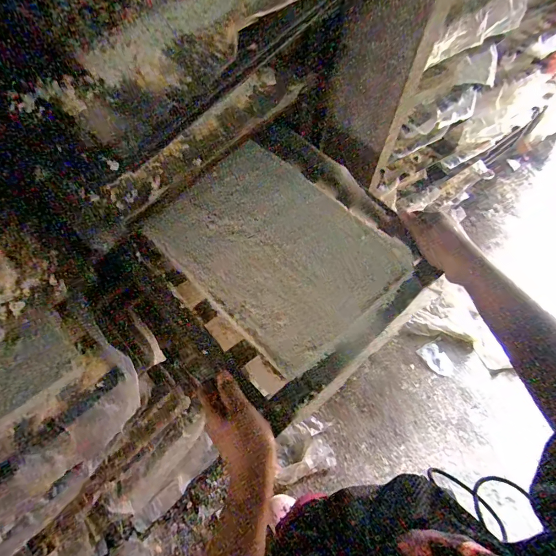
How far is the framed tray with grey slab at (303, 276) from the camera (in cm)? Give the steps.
Edges: (206, 172), (364, 357)
Real span ≈ 32.6 cm
Apparent span = sqrt((364 - 206)^2 + (357 - 172)^2) = 243 px
Focal length ≈ 360 px
Distance from the camera = focal length * real span / apparent span = 360 * 32.6 / 243 = 48.3 cm
